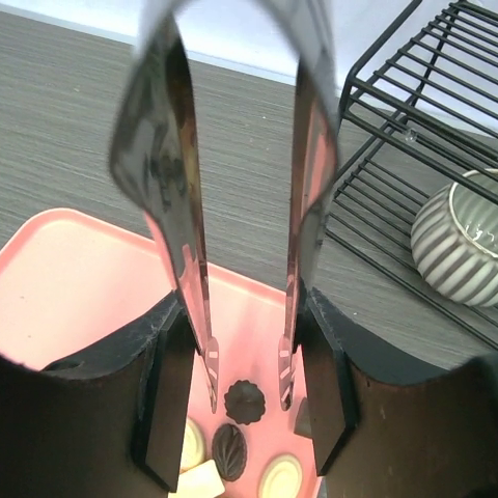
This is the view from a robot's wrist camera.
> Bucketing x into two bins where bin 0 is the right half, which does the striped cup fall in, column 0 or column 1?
column 0
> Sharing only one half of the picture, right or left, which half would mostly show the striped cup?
right
